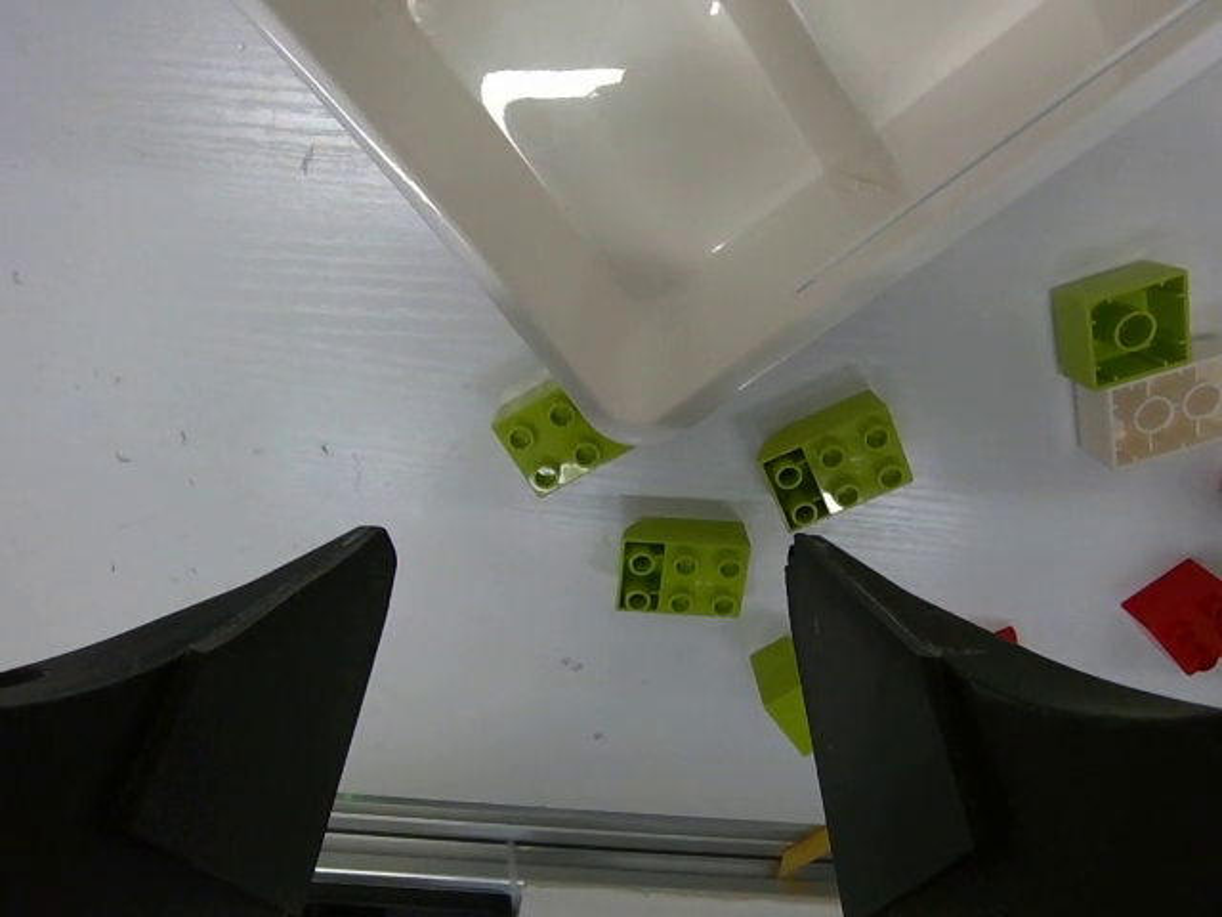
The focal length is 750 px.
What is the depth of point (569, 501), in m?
0.28
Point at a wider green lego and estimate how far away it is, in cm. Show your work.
Position in the image: (833, 459)
Edge pixels: (770, 488), (896, 433)
Span in pixels = √((896 - 770)² + (488 - 433)²) = 137 px
True span ≈ 4.6 cm
Distance from the camera = focal length · true span / span in pixels = 750 · 4.6 / 137 = 25.2 cm
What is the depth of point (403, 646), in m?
0.31
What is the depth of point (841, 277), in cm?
16.8
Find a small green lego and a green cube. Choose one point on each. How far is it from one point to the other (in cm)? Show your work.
Small green lego: at (1121, 319), depth ≈ 23.7 cm
Green cube: at (774, 667), depth ≈ 29.8 cm
Gap across the image ≈ 16.1 cm
Depth gap = 29.8 - 23.7 = 6.1 cm
Total distance = √(gap across the image² + depth gap²) = √(16.1² + 6.1²) = 17.2 cm
